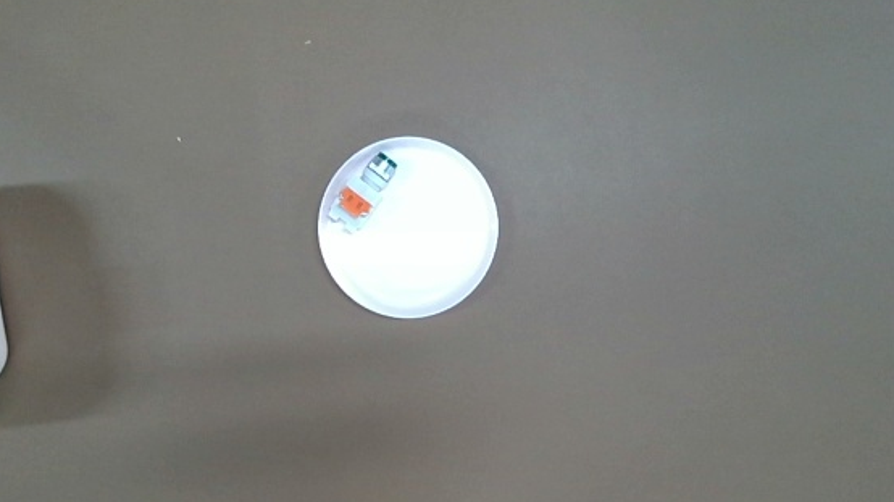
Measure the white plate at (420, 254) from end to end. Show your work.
Real size: about 18.4 cm
Opposite edges: (408, 138), (408, 317)
Size in pixels = 317 - 138 = 179 px
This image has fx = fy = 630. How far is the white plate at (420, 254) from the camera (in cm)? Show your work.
Distance = focal length * real size / size in pixels = 630 * 18.4 / 179 = 64.8 cm
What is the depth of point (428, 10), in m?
0.632
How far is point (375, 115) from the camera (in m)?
0.645
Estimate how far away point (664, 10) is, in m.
0.627
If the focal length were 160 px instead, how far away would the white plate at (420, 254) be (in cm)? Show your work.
Distance = focal length * real size / size in pixels = 160 * 18.4 / 179 = 16.4 cm
